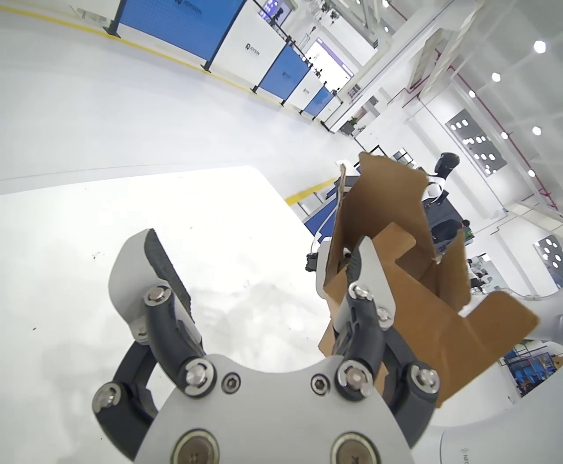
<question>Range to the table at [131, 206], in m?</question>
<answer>approximately 0.38 meters</answer>
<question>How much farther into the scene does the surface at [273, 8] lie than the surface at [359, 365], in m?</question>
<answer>approximately 4.37 meters</answer>
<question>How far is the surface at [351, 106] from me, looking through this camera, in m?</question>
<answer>approximately 5.44 meters</answer>
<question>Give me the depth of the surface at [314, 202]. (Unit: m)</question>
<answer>approximately 2.98 meters</answer>
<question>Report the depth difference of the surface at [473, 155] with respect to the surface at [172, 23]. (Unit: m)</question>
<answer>approximately 3.03 meters</answer>
